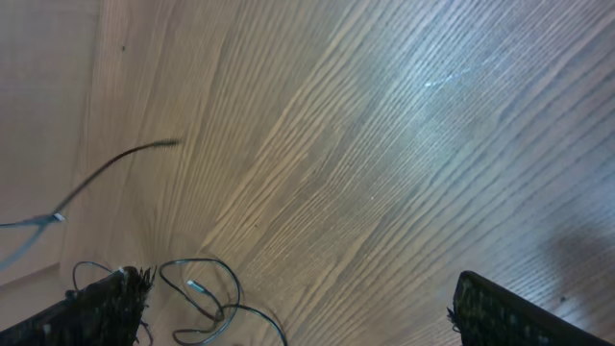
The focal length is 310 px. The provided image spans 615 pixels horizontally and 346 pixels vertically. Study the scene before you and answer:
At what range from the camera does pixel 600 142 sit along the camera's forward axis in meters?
0.226

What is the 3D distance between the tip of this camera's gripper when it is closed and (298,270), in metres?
0.341

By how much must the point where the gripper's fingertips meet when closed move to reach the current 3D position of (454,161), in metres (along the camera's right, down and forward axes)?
(0.136, -0.044, 0.187)

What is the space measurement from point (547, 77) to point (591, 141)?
0.057 metres

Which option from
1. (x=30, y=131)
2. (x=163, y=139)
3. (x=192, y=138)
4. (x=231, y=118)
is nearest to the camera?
(x=231, y=118)

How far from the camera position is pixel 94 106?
588mm

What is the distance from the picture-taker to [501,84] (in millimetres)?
248

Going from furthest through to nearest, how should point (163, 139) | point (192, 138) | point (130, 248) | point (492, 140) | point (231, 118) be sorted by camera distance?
1. point (130, 248)
2. point (163, 139)
3. point (192, 138)
4. point (231, 118)
5. point (492, 140)

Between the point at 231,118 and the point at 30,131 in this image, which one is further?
the point at 30,131

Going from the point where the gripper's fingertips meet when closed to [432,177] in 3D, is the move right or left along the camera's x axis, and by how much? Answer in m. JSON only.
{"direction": "right", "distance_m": 0.122}

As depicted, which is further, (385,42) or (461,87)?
(385,42)

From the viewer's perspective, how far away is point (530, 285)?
275 millimetres

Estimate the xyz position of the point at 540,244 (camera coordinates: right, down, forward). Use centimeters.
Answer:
(20.1, 6.2, 26.3)

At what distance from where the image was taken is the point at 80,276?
887 millimetres

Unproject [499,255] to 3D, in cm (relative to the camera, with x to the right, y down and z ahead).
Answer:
(17.8, 7.6, 28.3)

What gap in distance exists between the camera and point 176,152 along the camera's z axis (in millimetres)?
493

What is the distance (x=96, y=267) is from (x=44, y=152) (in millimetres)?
335

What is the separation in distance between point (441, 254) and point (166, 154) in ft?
1.399

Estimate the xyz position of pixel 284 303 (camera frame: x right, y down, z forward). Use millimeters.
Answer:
(-29, 192, 453)

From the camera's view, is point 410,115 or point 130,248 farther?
point 130,248

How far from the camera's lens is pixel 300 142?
364 millimetres

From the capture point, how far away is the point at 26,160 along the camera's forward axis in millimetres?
619

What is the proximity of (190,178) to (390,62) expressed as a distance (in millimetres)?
347

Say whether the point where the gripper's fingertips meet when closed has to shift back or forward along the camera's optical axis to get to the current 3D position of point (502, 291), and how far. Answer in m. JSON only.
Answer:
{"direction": "back", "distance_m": 0.017}

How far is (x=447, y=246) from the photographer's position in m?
0.306

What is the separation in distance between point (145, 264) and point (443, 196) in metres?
0.612

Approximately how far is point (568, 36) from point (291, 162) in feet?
0.892
